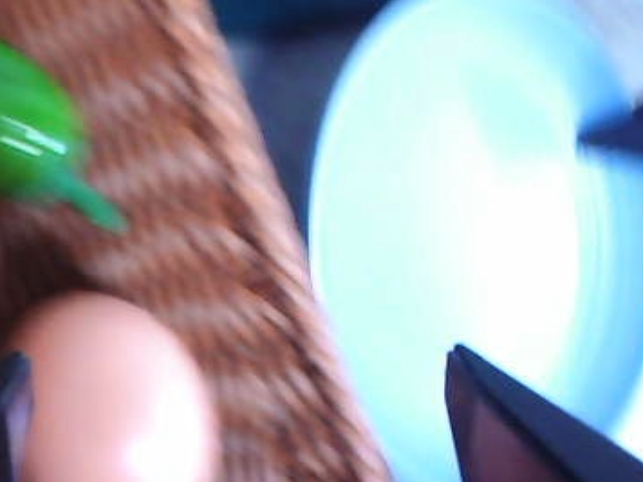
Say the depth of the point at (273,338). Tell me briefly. The point at (273,338) lies at roughly 21.1 centimetres from the camera.
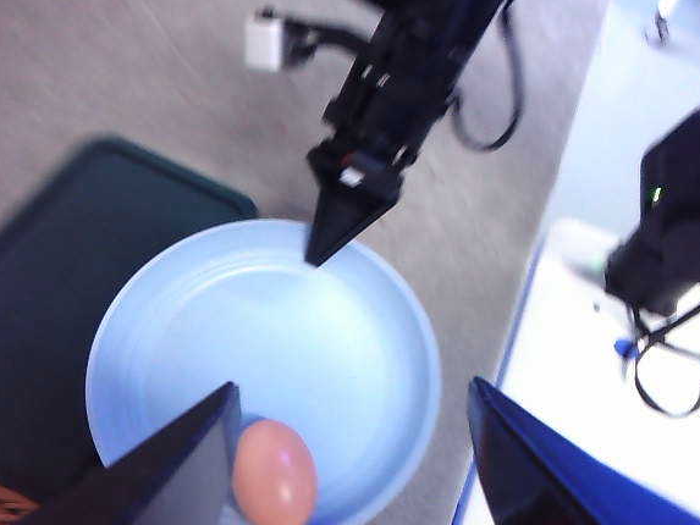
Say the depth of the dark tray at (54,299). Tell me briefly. The dark tray at (54,299) lies at roughly 39.7 centimetres from the camera.
